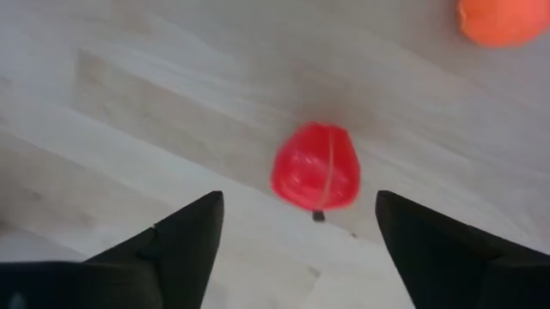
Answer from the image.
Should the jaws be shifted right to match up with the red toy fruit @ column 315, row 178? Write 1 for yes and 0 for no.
1
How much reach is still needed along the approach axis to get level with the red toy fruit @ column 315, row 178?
55 millimeters
